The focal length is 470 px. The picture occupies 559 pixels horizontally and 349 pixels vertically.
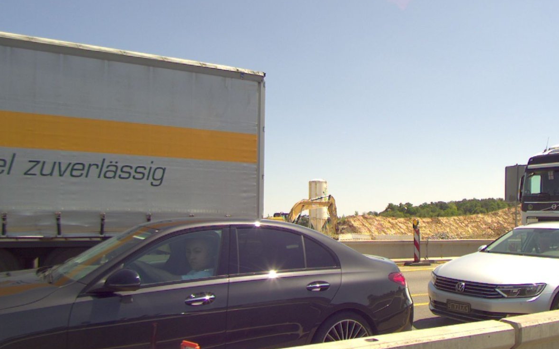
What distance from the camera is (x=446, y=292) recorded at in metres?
5.82

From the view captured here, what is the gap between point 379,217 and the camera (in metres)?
75.3

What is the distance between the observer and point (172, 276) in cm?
377

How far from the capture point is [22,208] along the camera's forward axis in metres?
7.12

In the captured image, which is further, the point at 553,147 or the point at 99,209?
the point at 553,147

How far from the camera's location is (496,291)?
5.33 m

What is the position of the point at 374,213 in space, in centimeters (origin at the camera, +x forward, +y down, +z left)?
(7620, 613, -1572)

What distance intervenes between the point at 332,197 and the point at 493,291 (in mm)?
46184

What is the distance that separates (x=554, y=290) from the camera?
537 cm

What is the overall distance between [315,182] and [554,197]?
4954cm

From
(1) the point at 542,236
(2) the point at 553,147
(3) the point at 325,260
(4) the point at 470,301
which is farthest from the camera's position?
(2) the point at 553,147

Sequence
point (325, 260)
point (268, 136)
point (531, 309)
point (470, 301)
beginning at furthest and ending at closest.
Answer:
point (268, 136)
point (470, 301)
point (531, 309)
point (325, 260)

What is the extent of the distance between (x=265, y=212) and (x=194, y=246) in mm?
4729

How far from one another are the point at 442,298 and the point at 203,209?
427cm

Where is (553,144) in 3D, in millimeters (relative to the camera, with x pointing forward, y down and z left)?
(14903, -943, -8972)

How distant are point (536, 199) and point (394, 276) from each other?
38.1 feet

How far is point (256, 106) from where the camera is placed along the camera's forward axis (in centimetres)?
868

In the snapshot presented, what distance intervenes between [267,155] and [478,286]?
14.7 feet

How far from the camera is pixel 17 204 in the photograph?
23.3ft

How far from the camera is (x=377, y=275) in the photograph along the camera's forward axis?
164 inches

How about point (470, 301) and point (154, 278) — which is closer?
point (154, 278)

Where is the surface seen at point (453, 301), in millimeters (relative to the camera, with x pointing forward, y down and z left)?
(5796, 1572, -2238)

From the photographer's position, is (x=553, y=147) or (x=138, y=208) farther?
(x=553, y=147)
